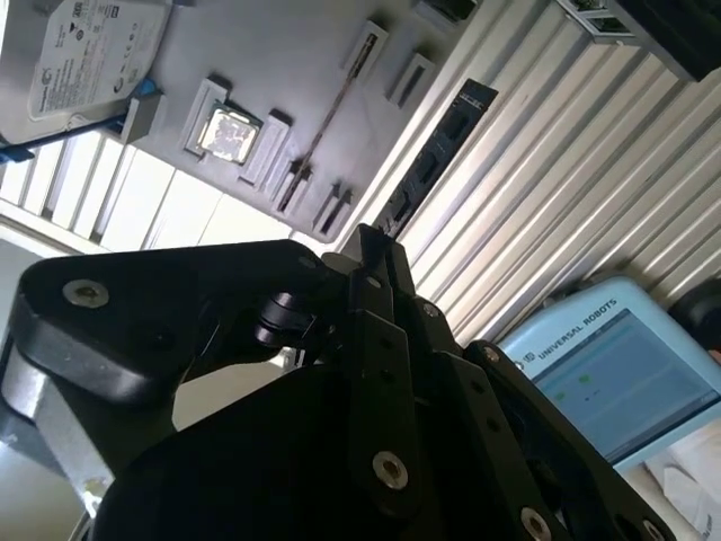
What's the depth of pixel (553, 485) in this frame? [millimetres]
I'd say 88 millimetres.

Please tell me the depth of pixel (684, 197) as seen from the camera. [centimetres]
Somewhere near 36 centimetres.

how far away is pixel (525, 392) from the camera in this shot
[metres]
That's 0.10 metres.

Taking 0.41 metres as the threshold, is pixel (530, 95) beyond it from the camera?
no

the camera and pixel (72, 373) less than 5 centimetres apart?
no

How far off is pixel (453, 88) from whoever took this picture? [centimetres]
Maybe 32 centimetres.

